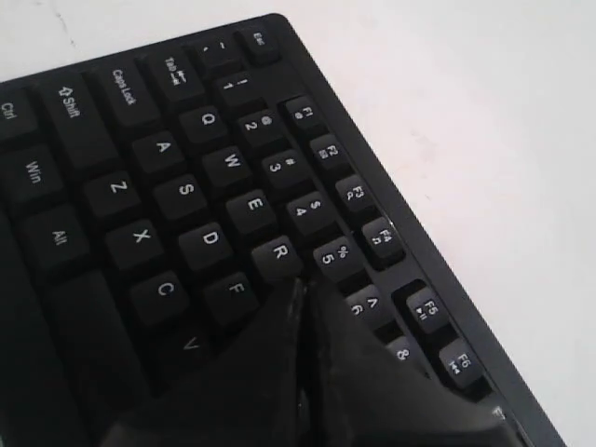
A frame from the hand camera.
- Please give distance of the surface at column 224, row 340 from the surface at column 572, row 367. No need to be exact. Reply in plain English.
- About 6 inches apart.
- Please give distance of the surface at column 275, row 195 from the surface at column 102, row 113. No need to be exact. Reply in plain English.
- About 3 inches apart.
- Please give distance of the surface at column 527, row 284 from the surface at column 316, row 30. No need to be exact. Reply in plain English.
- About 6 inches apart.
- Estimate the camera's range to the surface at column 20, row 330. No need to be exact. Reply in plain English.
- 5 inches.
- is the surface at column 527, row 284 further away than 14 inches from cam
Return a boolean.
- False
